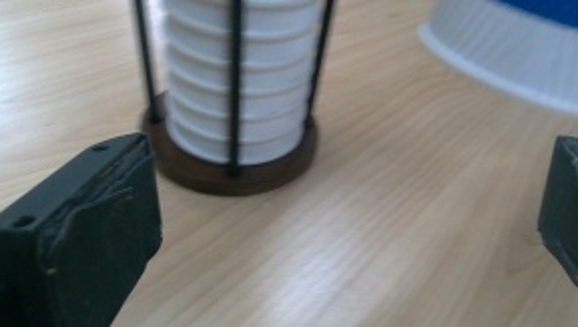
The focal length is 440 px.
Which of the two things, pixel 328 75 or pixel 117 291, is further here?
pixel 328 75

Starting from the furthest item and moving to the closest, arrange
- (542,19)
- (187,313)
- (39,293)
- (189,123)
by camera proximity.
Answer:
(189,123) > (187,313) > (542,19) > (39,293)

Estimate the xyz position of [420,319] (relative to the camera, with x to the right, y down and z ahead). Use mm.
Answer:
(60, 71, 192)

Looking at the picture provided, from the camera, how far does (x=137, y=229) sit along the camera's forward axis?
0.281 feet

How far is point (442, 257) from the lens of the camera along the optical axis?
22.1cm

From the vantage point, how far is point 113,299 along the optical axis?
0.259 ft

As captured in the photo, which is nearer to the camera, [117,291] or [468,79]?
[117,291]

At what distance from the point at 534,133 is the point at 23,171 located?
34.1cm

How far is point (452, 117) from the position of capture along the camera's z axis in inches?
12.87

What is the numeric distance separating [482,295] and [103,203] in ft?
0.621

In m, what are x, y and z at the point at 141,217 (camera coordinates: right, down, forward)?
(-0.028, 0.010, 0.087)

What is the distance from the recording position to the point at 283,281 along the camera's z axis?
20.1 cm

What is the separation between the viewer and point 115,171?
8.2 centimetres

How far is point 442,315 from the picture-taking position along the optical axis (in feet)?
0.638

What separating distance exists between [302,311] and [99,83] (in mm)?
217

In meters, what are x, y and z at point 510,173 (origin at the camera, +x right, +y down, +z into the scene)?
(0.149, 0.007, 0.281)

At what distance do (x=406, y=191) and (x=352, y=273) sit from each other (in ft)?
0.238

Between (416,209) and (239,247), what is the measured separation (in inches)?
4.05

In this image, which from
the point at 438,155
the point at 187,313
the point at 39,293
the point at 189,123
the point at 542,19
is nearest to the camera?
the point at 39,293

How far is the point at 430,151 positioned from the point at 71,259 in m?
0.258

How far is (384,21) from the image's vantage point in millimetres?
459

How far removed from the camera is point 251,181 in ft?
0.776
